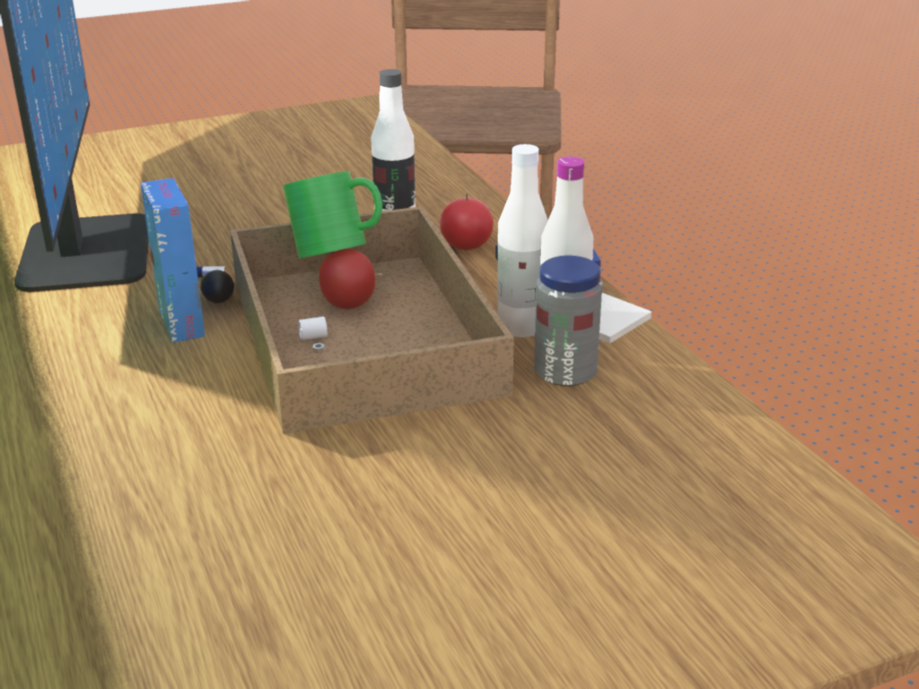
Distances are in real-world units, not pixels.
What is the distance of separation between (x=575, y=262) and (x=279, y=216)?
609mm

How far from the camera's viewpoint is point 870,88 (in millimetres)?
4534

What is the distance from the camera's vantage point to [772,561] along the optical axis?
1093mm

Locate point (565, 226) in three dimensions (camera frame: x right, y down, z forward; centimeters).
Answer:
(12.1, -13.4, 135.1)

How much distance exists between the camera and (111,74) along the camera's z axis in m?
4.733

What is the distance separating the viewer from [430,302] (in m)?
1.530

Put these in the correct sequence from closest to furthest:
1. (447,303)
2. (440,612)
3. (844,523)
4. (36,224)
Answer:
1. (440,612)
2. (844,523)
3. (447,303)
4. (36,224)

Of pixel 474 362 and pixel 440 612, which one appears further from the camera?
pixel 474 362

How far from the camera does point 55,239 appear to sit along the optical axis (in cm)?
139.7

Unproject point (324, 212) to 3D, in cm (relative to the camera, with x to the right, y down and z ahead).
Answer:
(-16.7, -16.3, 147.2)

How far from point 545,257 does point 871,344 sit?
1705mm

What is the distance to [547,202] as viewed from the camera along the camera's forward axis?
2.796 metres

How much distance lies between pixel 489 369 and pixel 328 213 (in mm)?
314

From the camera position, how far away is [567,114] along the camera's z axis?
4288 mm

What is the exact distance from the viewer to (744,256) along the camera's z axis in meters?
3.259

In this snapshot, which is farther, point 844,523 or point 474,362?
point 474,362

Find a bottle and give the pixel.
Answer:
(520, 245)

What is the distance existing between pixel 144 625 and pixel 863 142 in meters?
3.544

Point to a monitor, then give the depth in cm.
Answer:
(54, 156), 144.6 cm
